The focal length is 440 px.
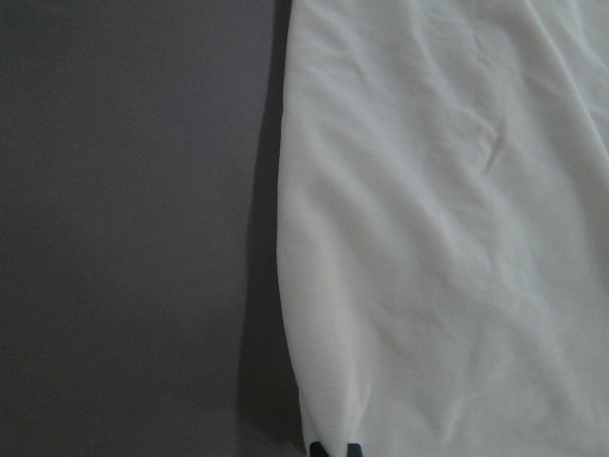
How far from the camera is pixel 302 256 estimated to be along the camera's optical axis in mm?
162

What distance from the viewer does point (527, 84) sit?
0.20 meters

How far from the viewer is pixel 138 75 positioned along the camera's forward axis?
15.9 cm

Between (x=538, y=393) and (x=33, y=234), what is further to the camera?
(x=538, y=393)

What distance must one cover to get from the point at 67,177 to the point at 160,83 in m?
0.05

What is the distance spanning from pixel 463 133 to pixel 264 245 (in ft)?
0.32

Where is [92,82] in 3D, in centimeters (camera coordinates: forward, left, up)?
(15.4, 7.4, 5.2)

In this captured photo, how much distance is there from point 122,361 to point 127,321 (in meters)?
0.01

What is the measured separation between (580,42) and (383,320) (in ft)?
0.58

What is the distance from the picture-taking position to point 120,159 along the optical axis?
6.09 inches

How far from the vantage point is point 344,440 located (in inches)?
5.73

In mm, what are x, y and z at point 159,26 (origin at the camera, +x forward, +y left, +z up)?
(163, 54, 75)

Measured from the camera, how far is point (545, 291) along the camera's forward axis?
0.657ft

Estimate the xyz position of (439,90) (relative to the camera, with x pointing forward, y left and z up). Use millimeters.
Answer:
(187, -57, 59)

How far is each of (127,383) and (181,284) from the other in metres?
0.04

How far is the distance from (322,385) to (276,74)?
0.12 m

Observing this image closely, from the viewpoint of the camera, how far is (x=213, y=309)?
16.0 cm

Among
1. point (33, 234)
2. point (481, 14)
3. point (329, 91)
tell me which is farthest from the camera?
point (481, 14)

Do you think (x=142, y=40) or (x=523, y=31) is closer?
(x=142, y=40)

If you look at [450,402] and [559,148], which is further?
[559,148]

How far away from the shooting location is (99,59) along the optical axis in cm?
15.5

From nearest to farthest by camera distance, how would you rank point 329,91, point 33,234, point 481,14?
point 33,234 → point 329,91 → point 481,14

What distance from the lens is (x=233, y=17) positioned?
0.564 ft
